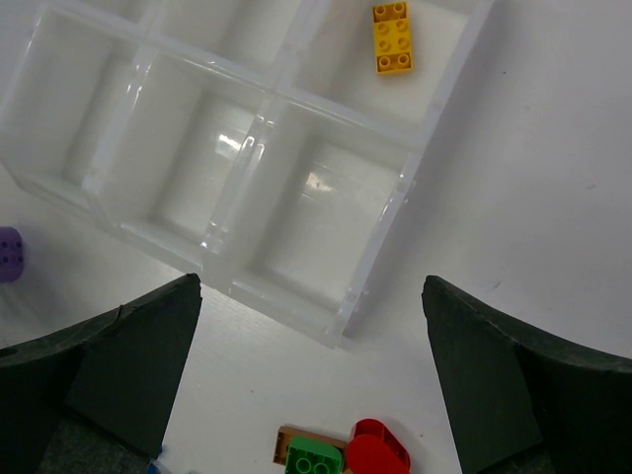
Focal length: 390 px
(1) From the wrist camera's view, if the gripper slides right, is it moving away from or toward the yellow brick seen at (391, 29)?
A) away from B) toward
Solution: B
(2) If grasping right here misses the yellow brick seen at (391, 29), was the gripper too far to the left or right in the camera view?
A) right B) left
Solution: B
